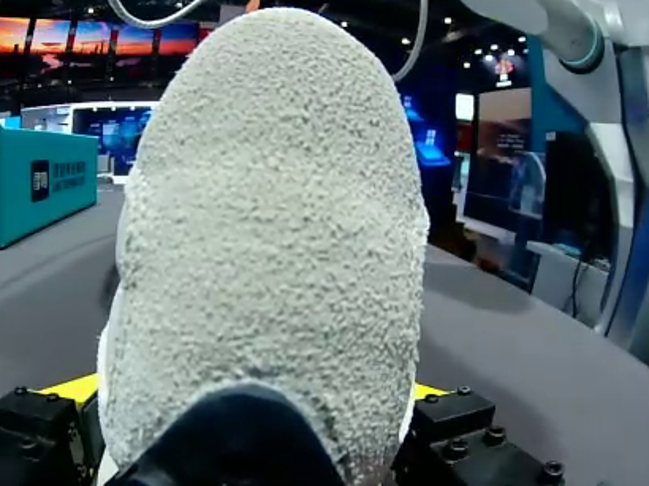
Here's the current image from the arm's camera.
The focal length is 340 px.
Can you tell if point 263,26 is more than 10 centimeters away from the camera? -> No.
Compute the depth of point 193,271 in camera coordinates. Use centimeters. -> Its depth is about 5.7 centimeters.
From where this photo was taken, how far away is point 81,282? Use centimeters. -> Depth: 21.5 centimeters.
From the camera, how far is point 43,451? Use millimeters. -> Estimated at 42 millimeters.
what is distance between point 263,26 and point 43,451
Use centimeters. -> Around 11.0 centimeters.
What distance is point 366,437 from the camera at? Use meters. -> Maybe 0.061 meters.
